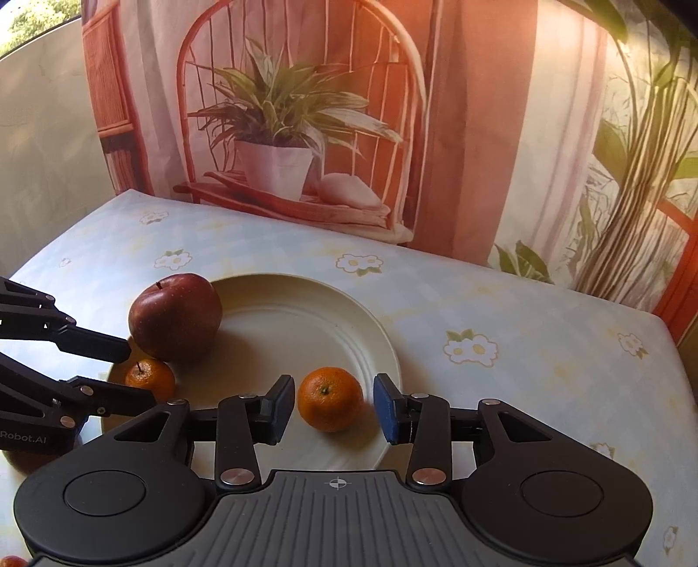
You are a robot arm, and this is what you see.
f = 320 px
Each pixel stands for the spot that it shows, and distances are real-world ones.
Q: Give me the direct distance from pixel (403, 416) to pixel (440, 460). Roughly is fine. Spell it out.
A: Four centimetres.
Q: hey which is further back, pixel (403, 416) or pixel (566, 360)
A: Pixel (566, 360).
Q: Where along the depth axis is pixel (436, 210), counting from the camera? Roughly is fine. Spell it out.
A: Forty centimetres.
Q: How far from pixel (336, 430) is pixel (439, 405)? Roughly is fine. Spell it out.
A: Ten centimetres.
